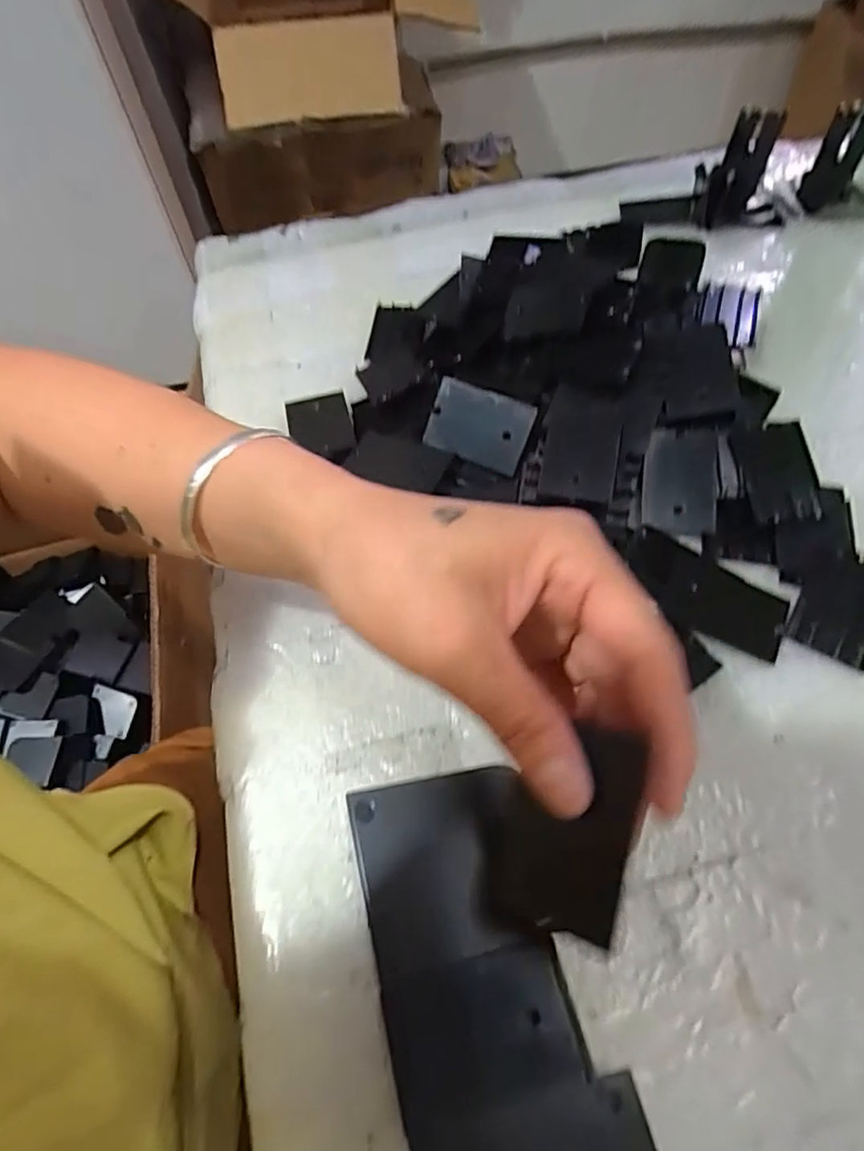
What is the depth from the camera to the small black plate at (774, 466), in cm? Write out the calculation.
Opposite edges: (768, 424), (798, 519)
Actual span across the line of sight ≈ 5.1 cm
Span in the image = √((798 − 768)² + (519 − 424)²) = 100 px
Focal length ≈ 610 px
Distance from the camera = focal length × actual span ÷ span in the image = 610 × 5.1 ÷ 100 = 31.1 cm
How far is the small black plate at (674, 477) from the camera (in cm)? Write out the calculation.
Opposite edges: (679, 431), (679, 537)
Actual span across the line of sight ≈ 5.4 cm
Span in the image = 537 − 431 = 106 px
Distance from the camera = focal length × actual span ÷ span in the image = 610 × 5.4 ÷ 106 = 31.1 cm
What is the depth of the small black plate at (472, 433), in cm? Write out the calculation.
Opposite edges: (432, 407), (527, 444)
Actual span across the line of sight ≈ 5.4 cm
Span in the image = √((527 − 432)² + (444 − 407)²) = 102 px
Distance from the camera = focal length × actual span ÷ span in the image = 610 × 5.4 ÷ 102 = 32.3 cm
